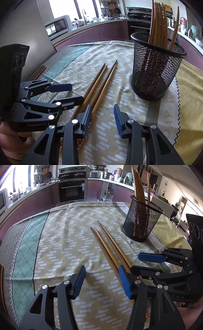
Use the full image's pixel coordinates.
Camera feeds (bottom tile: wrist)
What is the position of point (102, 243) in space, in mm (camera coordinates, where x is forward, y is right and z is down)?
(170, 0, -7)

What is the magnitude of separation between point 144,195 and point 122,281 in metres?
0.218

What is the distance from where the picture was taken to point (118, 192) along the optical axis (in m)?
1.052

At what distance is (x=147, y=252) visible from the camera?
17.3cm

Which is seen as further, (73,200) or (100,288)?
(73,200)

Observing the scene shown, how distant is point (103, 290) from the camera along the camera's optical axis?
112 millimetres

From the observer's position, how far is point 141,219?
149mm

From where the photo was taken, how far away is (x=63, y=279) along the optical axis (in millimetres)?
112

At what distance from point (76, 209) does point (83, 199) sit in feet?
7.624

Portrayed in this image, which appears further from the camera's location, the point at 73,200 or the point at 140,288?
the point at 73,200

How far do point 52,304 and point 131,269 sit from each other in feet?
0.425

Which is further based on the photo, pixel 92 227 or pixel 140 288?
pixel 92 227

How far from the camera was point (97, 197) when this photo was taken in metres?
2.121

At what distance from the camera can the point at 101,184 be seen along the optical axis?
65.52 inches

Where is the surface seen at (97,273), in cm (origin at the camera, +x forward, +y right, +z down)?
(13.0, -0.7, 4.5)

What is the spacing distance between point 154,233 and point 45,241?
338mm

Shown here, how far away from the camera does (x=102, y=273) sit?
131 mm
